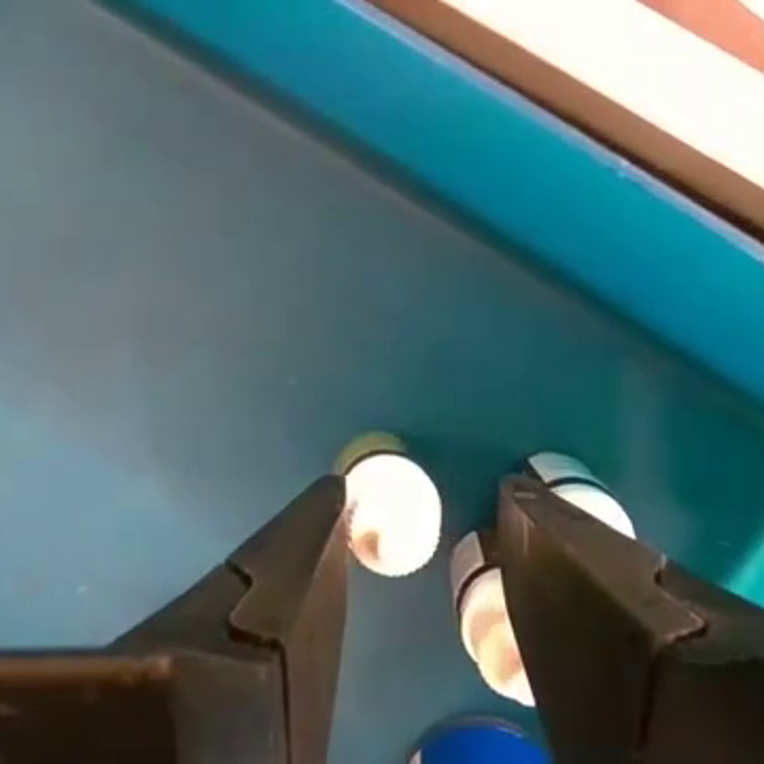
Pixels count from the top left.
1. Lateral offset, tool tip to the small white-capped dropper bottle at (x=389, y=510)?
Left: 0.006 metres.
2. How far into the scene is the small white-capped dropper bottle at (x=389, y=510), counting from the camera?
Approximately 0.110 metres.
